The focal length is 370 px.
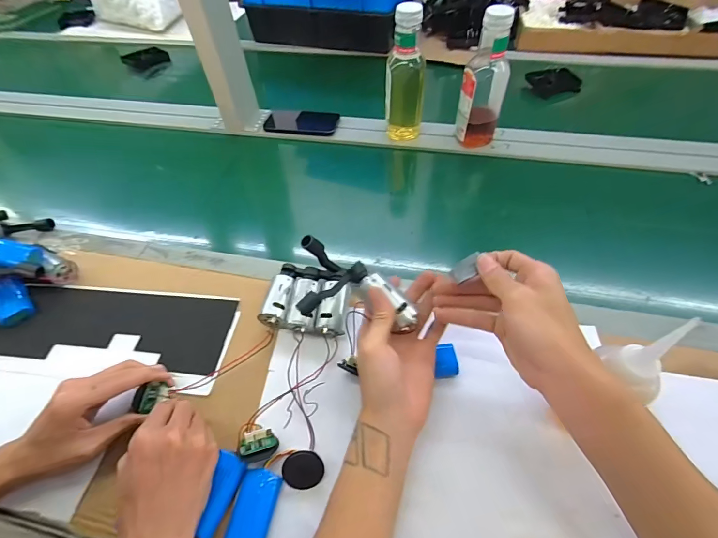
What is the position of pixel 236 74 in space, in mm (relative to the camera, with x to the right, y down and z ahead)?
(-224, -358, 674)

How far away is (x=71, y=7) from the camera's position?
1.171 metres

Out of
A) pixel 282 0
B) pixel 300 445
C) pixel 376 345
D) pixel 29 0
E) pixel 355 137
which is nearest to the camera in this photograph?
pixel 376 345

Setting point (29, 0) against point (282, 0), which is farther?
point (29, 0)

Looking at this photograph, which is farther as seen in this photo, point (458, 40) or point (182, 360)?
point (458, 40)

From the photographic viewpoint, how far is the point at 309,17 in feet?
2.908

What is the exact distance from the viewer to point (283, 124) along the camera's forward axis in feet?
3.587

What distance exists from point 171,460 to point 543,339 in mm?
307

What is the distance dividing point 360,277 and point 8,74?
1852 millimetres

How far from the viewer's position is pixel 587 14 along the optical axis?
2.821 ft

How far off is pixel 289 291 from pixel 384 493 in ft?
0.797

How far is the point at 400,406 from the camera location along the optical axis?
31.5 centimetres

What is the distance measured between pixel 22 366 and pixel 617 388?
0.602 meters

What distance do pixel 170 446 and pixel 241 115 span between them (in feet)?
2.002

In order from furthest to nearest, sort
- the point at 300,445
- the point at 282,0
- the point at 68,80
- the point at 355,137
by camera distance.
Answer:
1. the point at 68,80
2. the point at 282,0
3. the point at 355,137
4. the point at 300,445

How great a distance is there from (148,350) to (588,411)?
453mm

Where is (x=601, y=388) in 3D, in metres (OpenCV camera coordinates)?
(0.168, 0.083, 0.256)

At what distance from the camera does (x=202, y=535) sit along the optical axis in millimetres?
314

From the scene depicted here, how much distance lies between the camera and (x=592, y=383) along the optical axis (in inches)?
10.18

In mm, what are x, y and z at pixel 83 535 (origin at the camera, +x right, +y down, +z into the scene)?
(-254, 246, 338)

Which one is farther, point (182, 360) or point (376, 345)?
point (182, 360)

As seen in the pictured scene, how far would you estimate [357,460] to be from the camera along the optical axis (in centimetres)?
30.6

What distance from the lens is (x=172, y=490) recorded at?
0.291 metres
